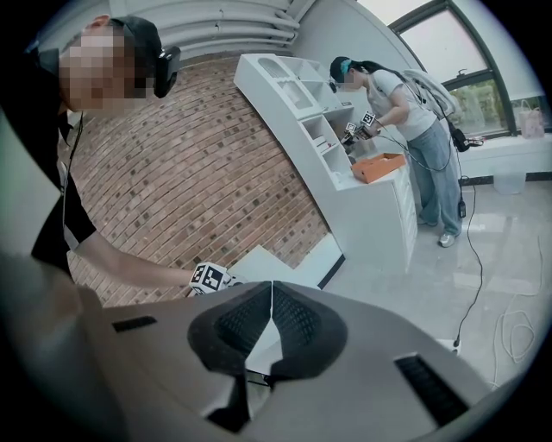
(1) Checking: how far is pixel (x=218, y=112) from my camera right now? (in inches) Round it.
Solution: Around 30 inches
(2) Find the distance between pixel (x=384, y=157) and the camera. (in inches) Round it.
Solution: Around 29 inches
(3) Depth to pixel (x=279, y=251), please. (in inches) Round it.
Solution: Around 38 inches
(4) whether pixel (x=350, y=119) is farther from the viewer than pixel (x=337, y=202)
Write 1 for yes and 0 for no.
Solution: 1
